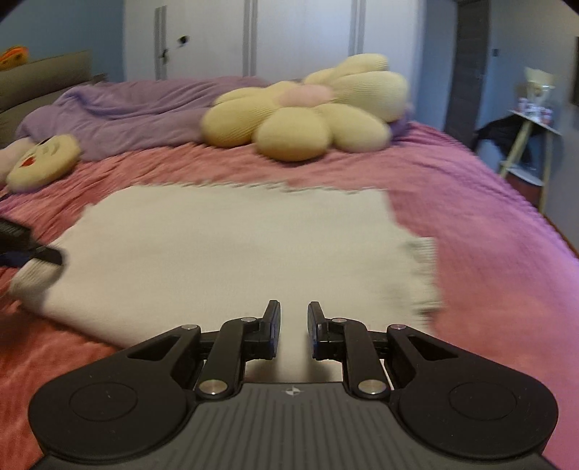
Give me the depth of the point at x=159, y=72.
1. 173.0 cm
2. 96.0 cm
1. 173.0 cm
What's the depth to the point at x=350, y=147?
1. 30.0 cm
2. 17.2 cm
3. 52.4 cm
3. 52.4 cm
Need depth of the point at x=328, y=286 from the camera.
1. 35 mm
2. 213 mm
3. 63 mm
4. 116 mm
2. 213 mm
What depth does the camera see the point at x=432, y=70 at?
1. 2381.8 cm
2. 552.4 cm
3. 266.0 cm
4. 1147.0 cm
3. 266.0 cm
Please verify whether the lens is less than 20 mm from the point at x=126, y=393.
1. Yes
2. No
2. No
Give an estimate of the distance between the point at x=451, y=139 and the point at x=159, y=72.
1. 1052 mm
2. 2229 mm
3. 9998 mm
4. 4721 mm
2. 2229 mm
